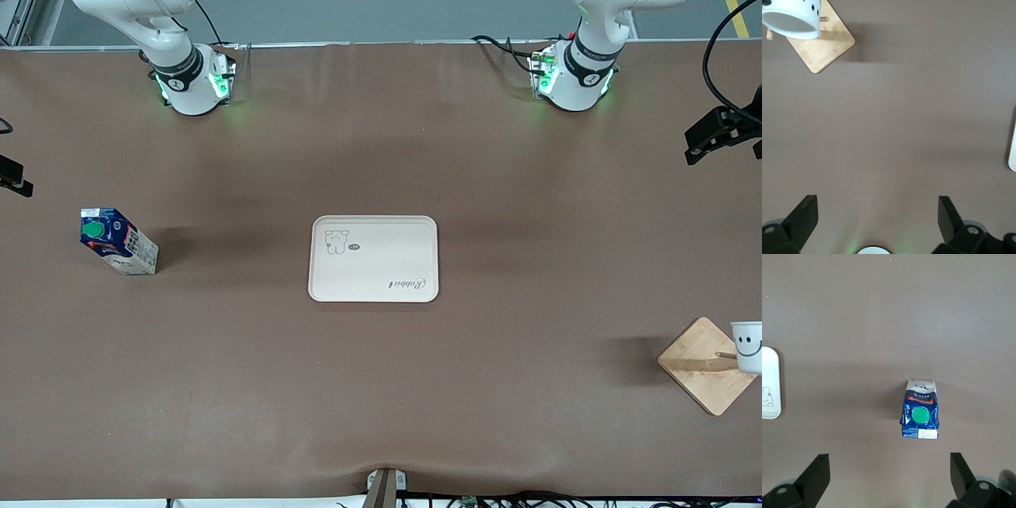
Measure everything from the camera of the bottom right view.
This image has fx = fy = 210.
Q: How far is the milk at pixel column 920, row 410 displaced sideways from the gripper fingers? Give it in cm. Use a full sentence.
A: The lateral shift required before the jaws line up with the milk at pixel column 920, row 410 is 4.5cm right.
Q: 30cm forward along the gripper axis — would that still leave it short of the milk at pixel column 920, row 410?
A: No
